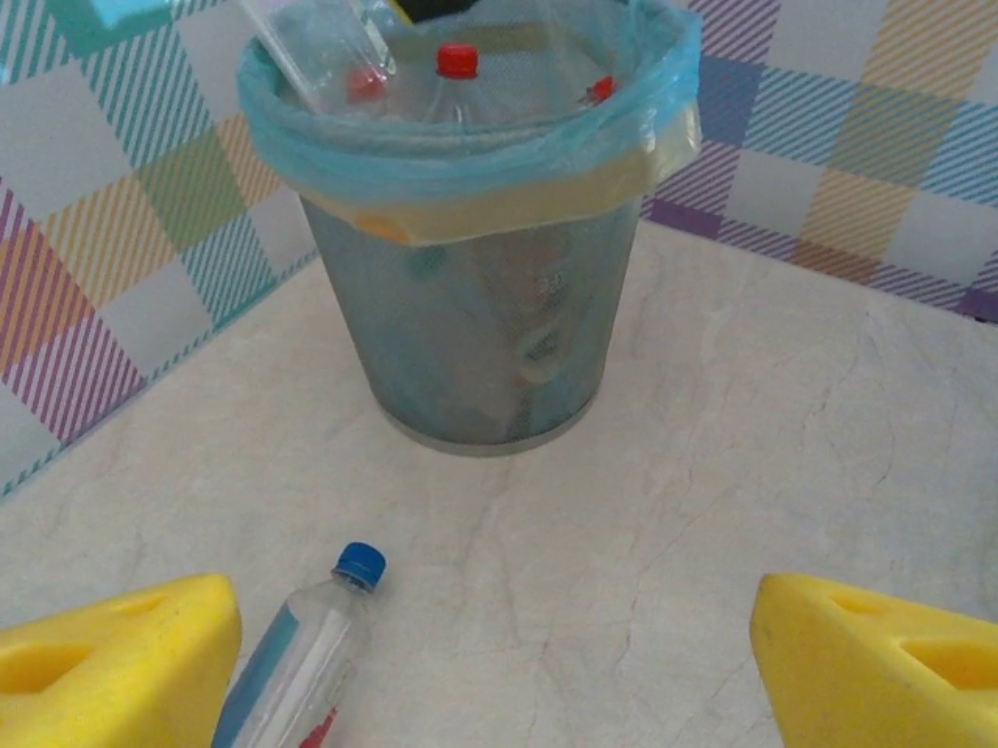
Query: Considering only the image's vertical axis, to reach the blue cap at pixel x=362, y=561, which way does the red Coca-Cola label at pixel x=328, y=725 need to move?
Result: Up
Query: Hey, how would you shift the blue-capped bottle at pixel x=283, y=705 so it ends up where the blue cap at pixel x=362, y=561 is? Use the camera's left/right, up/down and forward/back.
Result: Right 31 mm, then up 61 mm, then forward 66 mm
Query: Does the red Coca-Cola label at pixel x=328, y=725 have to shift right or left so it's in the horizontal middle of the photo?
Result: Right
